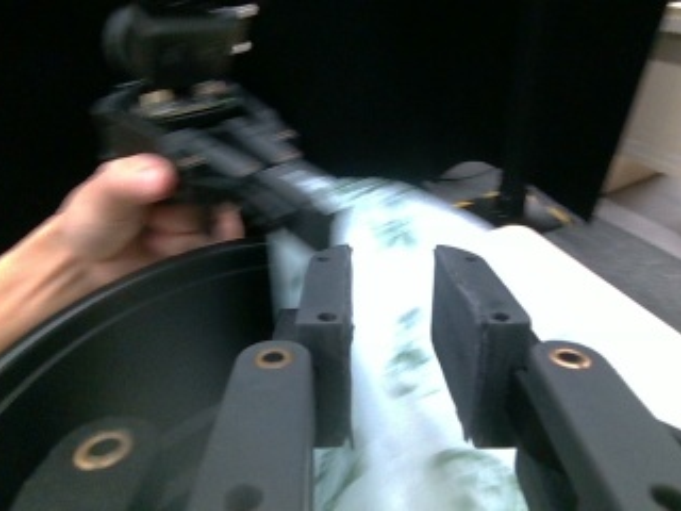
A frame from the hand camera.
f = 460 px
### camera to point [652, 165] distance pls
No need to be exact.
I'd say 158 cm.

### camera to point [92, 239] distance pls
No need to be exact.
I'd say 24 cm.

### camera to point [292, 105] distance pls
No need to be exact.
I'd say 134 cm.

